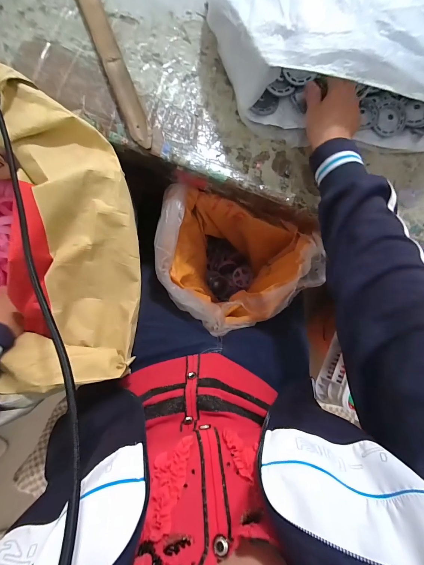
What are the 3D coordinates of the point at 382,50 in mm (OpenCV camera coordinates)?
(199, -272, 312)

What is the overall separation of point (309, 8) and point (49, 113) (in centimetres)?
31.7

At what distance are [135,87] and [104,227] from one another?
257 millimetres

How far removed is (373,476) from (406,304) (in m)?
0.161

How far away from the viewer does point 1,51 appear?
39.6 centimetres

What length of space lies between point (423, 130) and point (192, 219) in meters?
0.427

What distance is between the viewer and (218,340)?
0.496m

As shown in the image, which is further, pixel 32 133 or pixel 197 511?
pixel 32 133

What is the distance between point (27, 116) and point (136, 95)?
0.174m

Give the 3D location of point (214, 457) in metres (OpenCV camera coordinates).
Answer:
(0.002, 0.149, 0.227)

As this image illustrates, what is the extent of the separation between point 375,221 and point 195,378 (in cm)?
30.2

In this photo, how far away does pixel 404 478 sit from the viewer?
0.184m

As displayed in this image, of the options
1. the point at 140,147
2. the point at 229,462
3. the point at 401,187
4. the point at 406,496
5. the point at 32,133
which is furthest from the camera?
the point at 401,187

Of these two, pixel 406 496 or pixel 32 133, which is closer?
pixel 406 496

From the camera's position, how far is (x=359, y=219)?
32.2 cm

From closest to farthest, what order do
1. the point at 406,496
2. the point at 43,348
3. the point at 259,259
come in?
the point at 406,496
the point at 43,348
the point at 259,259

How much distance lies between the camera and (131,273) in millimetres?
351

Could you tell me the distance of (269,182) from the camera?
0.426 meters

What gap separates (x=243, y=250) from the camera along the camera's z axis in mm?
649

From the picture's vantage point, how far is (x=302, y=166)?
0.431 metres

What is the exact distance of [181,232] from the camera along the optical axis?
0.525m

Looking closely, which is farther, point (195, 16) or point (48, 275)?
point (195, 16)

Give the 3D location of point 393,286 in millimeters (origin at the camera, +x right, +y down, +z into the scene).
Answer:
(193, 4, 283)
